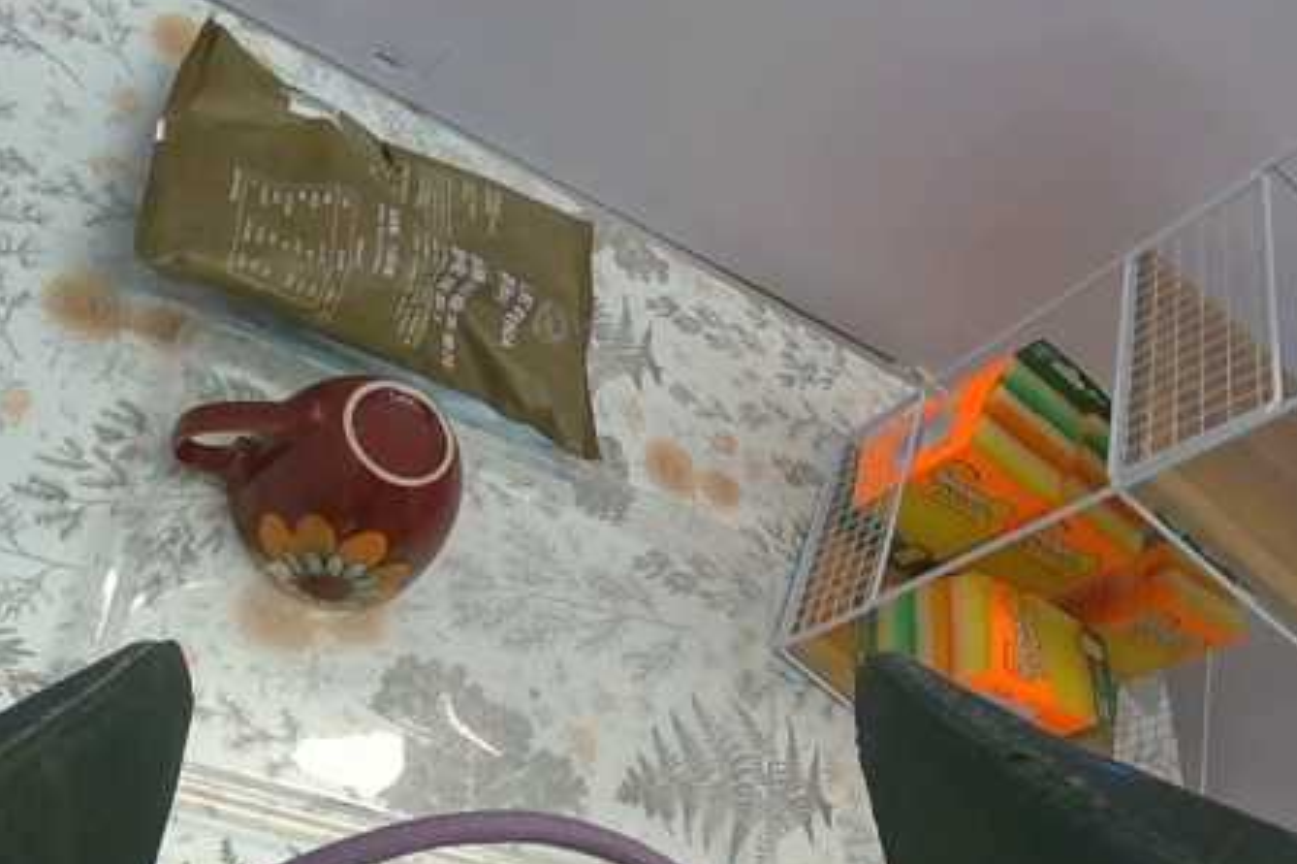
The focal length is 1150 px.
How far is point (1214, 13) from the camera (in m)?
0.655
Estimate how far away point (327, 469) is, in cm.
51.5
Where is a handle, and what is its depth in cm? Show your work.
Pixel: (239, 426)
Endpoints: (172, 439), (285, 435)
Size in pixels = √((285 − 172)² + (439 − 435)²) = 113 px
Real size ≈ 5.2 cm
Depth = focal length × real size ÷ size in pixels = 1150 × 5.2 ÷ 113 = 52.9 cm
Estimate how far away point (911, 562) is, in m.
0.775
